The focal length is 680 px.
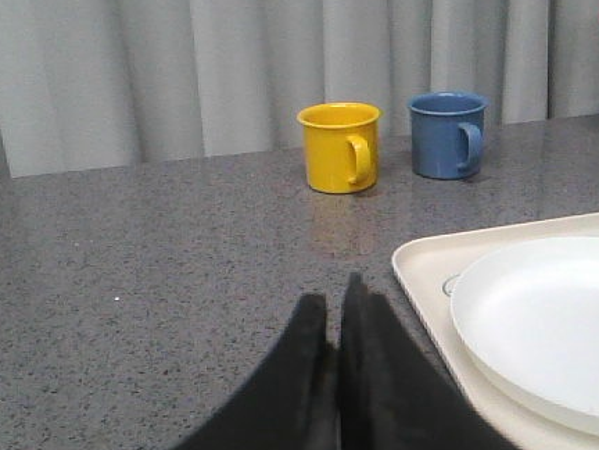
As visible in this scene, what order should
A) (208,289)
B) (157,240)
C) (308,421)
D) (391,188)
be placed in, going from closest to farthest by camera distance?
1. (308,421)
2. (208,289)
3. (157,240)
4. (391,188)

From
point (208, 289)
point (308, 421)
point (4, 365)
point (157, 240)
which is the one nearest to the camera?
point (308, 421)

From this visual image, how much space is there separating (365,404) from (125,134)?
26.85 inches

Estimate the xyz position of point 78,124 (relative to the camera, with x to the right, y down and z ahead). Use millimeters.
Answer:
(-229, -105, 721)

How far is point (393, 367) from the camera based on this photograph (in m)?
0.092

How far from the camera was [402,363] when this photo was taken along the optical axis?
0.094 meters

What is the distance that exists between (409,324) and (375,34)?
1.345 feet

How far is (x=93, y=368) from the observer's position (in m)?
0.415

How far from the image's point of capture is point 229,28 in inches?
27.68

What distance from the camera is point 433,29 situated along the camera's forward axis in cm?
74.0

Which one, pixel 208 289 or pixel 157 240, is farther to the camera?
pixel 157 240

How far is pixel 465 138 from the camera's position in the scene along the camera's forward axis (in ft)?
2.047

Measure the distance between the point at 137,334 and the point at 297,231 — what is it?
169 millimetres

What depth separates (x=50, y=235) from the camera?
0.595 metres

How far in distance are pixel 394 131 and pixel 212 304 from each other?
1.307 feet

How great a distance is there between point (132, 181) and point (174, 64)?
0.432ft

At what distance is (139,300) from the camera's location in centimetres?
48.3

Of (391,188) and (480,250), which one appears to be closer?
(480,250)

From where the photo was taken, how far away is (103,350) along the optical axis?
1.412 feet

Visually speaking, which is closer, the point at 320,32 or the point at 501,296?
the point at 501,296

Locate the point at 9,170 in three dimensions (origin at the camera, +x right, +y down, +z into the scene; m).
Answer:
(-0.306, -0.059, 0.745)

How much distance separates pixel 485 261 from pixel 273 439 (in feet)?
1.308

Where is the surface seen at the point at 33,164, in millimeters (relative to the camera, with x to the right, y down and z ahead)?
(-276, -64, 734)
